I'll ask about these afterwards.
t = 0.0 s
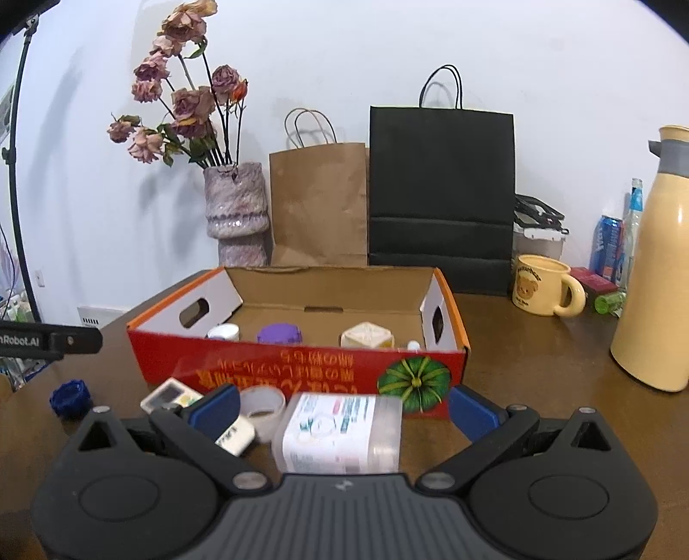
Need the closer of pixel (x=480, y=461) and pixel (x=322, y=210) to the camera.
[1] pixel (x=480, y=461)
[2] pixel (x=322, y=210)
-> 1
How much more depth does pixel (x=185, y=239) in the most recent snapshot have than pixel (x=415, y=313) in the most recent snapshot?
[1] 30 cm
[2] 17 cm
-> 1
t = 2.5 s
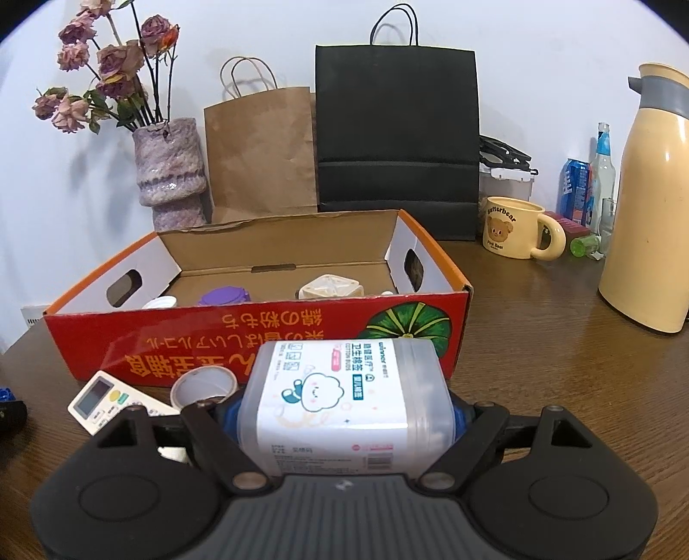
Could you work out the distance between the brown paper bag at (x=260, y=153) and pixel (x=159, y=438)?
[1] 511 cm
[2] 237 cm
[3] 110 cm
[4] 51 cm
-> 4
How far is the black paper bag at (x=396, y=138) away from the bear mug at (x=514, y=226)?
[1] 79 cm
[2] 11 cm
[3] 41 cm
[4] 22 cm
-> 4
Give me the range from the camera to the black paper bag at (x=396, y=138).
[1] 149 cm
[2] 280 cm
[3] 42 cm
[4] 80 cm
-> 3
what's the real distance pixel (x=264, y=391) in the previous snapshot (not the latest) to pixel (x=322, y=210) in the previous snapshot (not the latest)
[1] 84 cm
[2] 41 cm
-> 2
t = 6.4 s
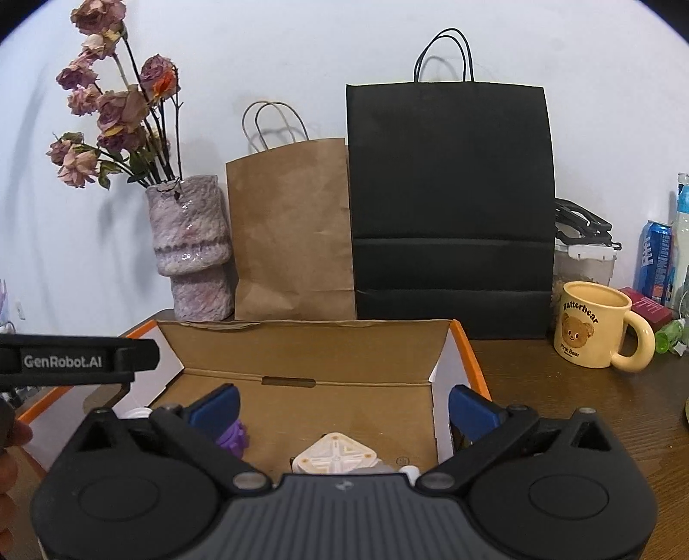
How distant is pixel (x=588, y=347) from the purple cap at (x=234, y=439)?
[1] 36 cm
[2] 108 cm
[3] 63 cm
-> 1
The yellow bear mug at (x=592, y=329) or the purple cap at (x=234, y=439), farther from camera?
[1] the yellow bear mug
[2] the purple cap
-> 1
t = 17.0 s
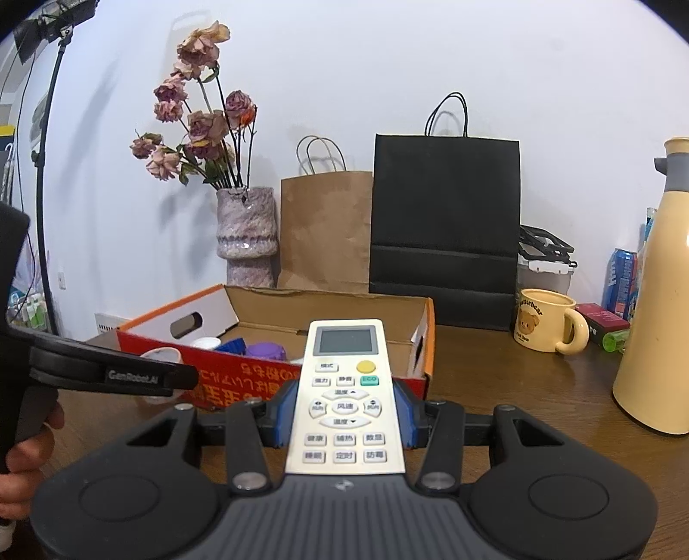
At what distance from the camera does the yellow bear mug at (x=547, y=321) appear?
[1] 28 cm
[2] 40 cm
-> 2
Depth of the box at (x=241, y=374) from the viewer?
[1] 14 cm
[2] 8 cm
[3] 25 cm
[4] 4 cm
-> 3
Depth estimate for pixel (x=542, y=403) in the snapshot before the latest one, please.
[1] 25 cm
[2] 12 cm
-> 1
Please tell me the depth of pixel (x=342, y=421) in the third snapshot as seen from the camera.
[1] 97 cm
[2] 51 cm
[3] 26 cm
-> 3
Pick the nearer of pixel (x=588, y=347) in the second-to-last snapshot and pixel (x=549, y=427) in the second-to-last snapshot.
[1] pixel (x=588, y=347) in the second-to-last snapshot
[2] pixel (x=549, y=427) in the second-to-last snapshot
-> 2
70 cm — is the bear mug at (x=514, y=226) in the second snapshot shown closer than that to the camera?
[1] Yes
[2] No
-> 1
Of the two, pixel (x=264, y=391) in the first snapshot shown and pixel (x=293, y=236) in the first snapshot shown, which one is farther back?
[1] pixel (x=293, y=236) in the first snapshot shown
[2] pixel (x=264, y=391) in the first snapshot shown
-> 1
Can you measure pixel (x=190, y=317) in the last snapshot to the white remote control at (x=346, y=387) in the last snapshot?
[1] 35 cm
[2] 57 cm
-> 1
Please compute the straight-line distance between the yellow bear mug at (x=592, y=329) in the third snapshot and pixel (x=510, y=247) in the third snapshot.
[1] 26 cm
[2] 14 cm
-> 2
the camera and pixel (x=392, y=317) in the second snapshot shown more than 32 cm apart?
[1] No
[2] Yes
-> 1
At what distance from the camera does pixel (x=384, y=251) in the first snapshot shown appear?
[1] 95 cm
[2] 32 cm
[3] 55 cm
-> 3
